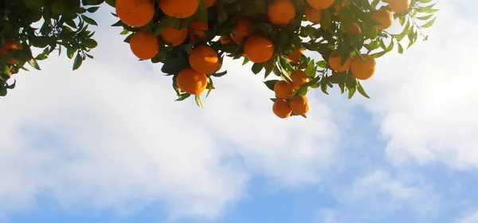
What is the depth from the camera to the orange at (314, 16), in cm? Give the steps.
Opposite edges: (305, 14), (321, 14)
Physical size across the line of sight ≈ 8.4 cm
Size in the image = 321 − 305 = 16 px
Focal length ≈ 460 px
Distance from the camera = focal length × physical size / size in the image = 460 × 8.4 / 16 = 241.5 cm
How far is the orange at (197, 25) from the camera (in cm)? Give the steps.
Opposite edges: (189, 24), (208, 27)
Physical size across the line of sight ≈ 9.6 cm
Size in the image = √((208 − 189)² + (27 − 24)²) = 19 px
Distance from the camera = focal length × physical size / size in the image = 460 × 9.6 / 19 = 232.4 cm
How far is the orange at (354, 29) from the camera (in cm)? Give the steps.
Opposite edges: (347, 30), (361, 30)
Physical size across the line of sight ≈ 7.1 cm
Size in the image = 361 − 347 = 14 px
Distance from the camera = focal length × physical size / size in the image = 460 × 7.1 / 14 = 233.3 cm
